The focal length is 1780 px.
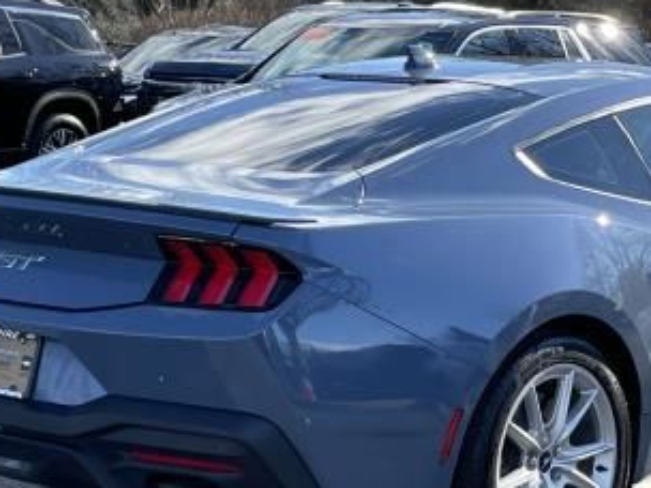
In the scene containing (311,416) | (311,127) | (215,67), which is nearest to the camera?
(311,416)

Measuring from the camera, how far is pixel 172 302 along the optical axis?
4.53 m

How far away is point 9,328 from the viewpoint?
470 centimetres

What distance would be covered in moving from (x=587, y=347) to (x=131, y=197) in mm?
1364

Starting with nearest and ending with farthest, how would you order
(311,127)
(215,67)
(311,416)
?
(311,416) → (311,127) → (215,67)

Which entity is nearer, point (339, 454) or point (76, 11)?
point (339, 454)

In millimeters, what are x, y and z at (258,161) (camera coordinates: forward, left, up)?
(5232, 196, 240)

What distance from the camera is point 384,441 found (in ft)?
15.0

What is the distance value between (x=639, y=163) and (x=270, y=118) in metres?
1.16

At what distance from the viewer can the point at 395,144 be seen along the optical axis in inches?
204

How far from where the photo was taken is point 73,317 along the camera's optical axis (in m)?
4.60

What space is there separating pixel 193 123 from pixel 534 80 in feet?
3.59

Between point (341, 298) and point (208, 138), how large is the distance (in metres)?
1.22

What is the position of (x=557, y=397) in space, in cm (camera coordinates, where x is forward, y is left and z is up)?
(502, -66, -44)

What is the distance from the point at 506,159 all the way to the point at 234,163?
79cm

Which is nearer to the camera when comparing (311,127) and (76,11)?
(311,127)

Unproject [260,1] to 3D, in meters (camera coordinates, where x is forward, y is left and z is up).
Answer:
(36.48, 1.31, 4.92)

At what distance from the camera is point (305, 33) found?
13978 mm

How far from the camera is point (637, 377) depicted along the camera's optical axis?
5233mm

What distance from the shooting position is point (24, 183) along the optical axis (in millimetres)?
5103

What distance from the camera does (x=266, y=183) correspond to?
4.98 m

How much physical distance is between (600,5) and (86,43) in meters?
20.3

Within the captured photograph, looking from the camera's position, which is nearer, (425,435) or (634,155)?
(425,435)
